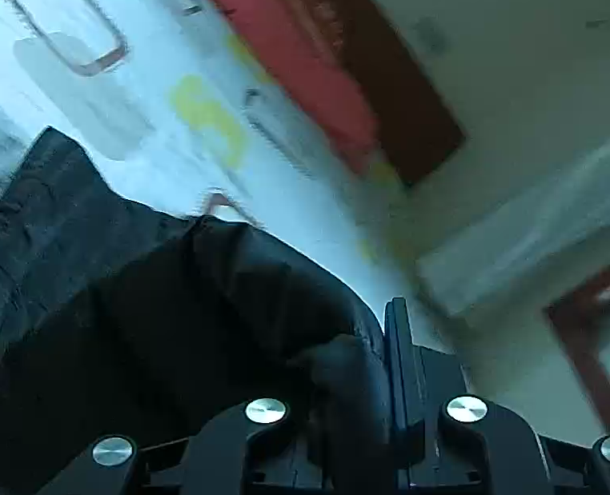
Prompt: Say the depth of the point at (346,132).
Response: About 1.477 m.

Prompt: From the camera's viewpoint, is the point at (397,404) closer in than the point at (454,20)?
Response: yes

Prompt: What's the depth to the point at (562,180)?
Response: 1.080 m.

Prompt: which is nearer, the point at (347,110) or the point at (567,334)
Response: Going with the point at (567,334).

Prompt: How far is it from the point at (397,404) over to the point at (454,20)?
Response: Just about 2.045 m.

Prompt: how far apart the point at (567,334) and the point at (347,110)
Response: 0.932 m or so.

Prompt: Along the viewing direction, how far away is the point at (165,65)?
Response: I'd estimate 0.784 m.

